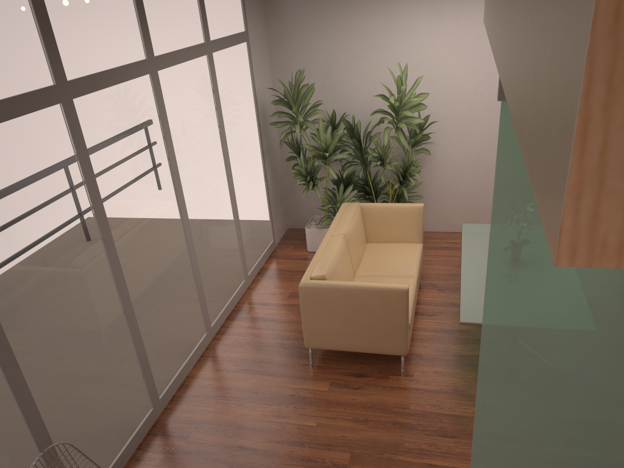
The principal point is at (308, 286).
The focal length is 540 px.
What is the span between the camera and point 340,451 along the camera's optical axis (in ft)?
12.3

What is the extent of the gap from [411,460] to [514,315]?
2.25 metres

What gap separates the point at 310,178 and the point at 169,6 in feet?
7.93

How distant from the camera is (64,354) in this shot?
124 inches

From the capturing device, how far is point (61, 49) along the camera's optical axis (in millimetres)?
3016

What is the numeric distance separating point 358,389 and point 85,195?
246 centimetres

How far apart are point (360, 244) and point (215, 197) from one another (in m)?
1.48

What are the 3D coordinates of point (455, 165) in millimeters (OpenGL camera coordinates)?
(1734, 1420, -6322)

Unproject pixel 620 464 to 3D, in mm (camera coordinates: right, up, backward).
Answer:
(1065, -608, -1833)

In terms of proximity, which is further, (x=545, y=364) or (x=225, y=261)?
(x=225, y=261)

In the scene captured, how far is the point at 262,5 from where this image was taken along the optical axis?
5966mm

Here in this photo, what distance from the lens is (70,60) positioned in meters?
3.09

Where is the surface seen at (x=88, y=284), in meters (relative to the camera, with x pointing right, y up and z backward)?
(-1.36, 0.01, -3.34)

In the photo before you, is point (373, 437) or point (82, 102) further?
point (373, 437)

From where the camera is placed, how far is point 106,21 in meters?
3.38

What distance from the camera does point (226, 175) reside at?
5.25 m

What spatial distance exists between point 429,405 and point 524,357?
96.9 inches

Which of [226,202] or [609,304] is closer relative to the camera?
[609,304]

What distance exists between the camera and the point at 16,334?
2.80m

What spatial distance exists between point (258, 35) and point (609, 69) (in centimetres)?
614

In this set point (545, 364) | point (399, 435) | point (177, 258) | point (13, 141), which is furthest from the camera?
point (177, 258)

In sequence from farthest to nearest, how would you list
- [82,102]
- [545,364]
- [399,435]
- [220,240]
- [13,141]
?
[220,240]
[399,435]
[82,102]
[13,141]
[545,364]

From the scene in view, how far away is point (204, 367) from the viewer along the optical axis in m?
4.74
